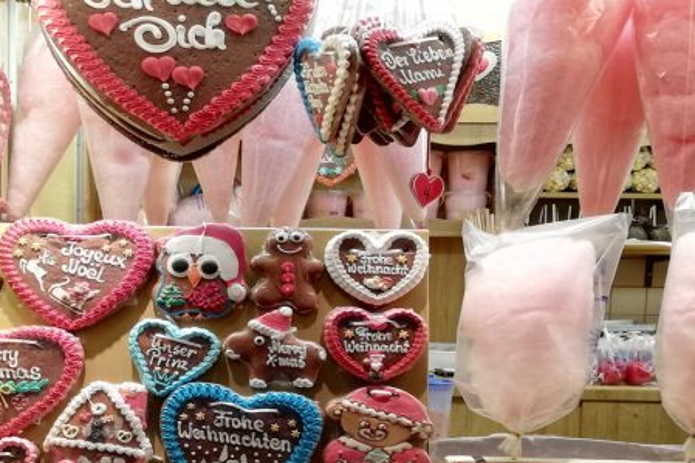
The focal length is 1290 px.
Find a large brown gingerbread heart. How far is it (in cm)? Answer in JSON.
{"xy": [0, 373], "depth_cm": 182.1}
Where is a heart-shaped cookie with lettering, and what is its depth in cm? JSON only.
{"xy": [174, 14], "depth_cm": 152.2}
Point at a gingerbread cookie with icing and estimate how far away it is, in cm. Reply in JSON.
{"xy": [378, 449], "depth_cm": 176.1}
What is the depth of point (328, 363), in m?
1.831
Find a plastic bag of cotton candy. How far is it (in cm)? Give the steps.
Position in the image: (534, 318)
Endpoints: (503, 451), (568, 222)
Span in pixels = √((568 - 503)² + (451 - 222)²) = 238 px
Actual span ≈ 30.7 cm
Distance from the camera = focal length × actual span / span in pixels = 1290 × 30.7 / 238 = 166.4 cm
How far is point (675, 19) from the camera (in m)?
1.583
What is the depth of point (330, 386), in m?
1.831
